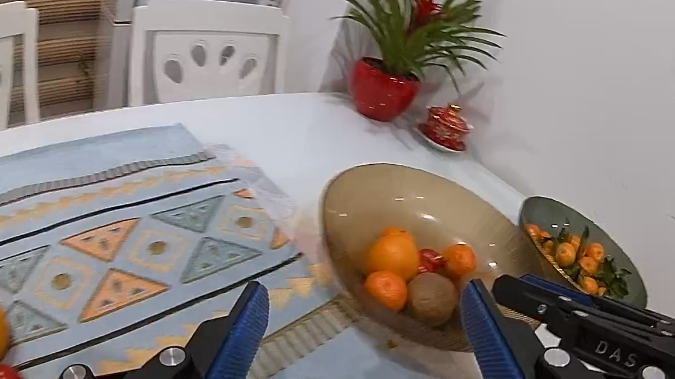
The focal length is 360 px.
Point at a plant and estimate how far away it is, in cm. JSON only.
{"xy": [419, 35], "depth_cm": 66.8}
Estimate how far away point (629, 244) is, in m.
0.604
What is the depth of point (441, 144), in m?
0.740
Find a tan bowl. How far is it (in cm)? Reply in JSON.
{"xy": [367, 200], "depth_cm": 43.1}
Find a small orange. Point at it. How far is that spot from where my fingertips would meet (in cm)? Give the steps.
Where the fingertips would meet: at (361, 290), depth ≈ 13.1 cm
Small orange: at (383, 284), depth ≈ 31.5 cm
Forward = object depth − fingertip depth = 31.5 − 13.1 = 18.4 cm
Right of the fingertips ≈ 2.0 cm
Down from the fingertips ≈ 4.4 cm
Straight-line distance = √(forward² + right² + down²) = √(18.4² + 2.0² + 4.4²) = 19.0 cm
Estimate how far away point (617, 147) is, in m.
0.591
